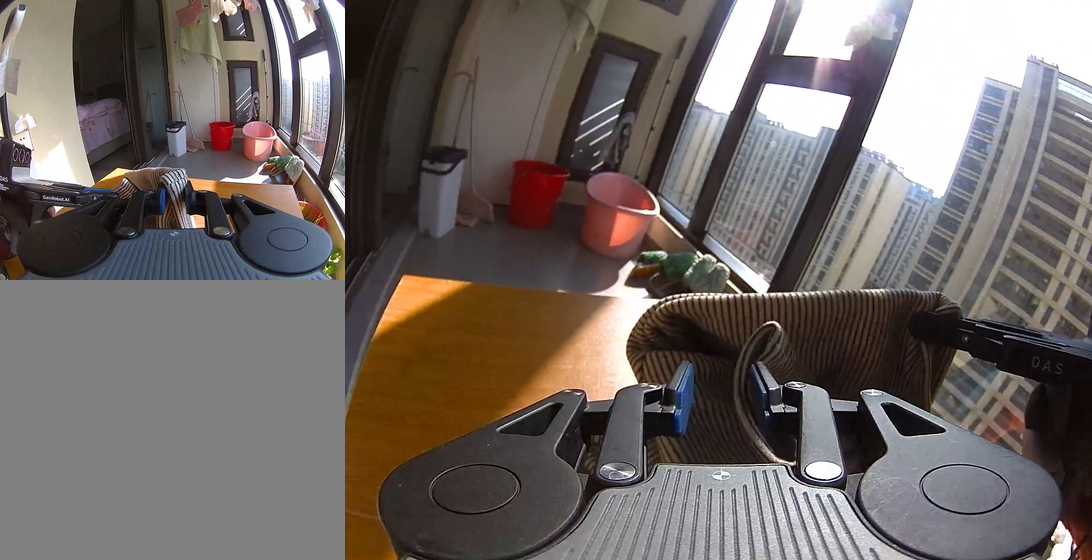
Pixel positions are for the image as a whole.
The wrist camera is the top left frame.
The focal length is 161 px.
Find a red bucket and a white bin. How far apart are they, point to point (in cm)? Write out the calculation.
Red bucket: pixel (222, 135), depth ≈ 189.8 cm
White bin: pixel (177, 138), depth ≈ 184.4 cm
Gap in the image plane ≈ 55.5 cm
Depth gap = 189.8 - 184.4 = 5.4 cm
Straight-line distance = √(gap in the image plane² + depth gap²) = √(55.5² + 5.4²) = 55.8 cm
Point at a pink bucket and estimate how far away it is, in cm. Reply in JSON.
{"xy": [259, 140], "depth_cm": 150.8}
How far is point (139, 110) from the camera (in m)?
1.502
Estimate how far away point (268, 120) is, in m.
1.928
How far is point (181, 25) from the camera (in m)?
1.539
